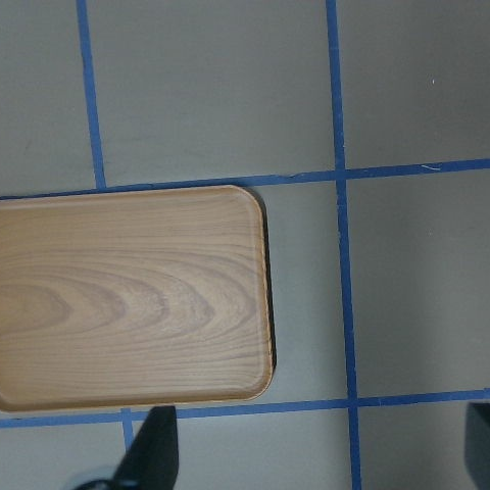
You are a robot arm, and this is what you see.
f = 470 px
How far must the arm move sideways so the gripper is aligned with the wooden tray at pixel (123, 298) (cm)? Positive means right.
-18.1
How far away from the viewer does the wooden tray sit (cm)?
49.5
